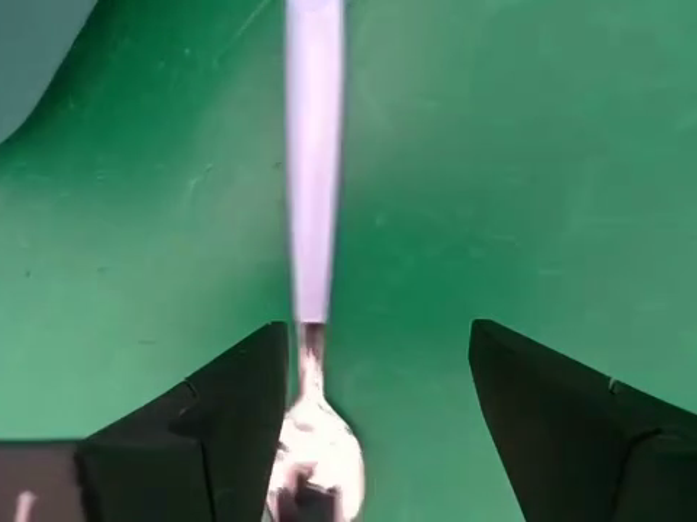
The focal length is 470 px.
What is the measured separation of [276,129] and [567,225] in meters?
0.09

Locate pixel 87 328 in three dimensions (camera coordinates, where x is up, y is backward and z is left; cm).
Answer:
(-2.0, -13.3, 7.6)

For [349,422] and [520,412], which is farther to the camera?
[349,422]

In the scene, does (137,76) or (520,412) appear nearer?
(520,412)

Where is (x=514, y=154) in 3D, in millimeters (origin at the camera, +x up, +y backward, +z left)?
(30, -132, -46)

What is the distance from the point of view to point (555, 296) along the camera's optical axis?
0.14 metres

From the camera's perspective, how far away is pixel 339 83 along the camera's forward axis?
125 mm

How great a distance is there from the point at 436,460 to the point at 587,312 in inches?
2.44

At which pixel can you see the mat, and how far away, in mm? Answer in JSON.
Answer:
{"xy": [562, 174], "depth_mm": 133}

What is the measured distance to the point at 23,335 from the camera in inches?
5.24

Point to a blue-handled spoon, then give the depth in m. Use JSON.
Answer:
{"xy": [312, 174], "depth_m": 0.126}

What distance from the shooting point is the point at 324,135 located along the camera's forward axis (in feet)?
0.41

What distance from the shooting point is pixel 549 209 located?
5.26 inches

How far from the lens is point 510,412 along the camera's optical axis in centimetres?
8.6

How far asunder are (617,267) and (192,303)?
0.401 ft

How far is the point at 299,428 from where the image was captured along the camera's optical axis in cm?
13.3

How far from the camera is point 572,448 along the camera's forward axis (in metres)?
0.07

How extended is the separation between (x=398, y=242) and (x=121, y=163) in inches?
3.17
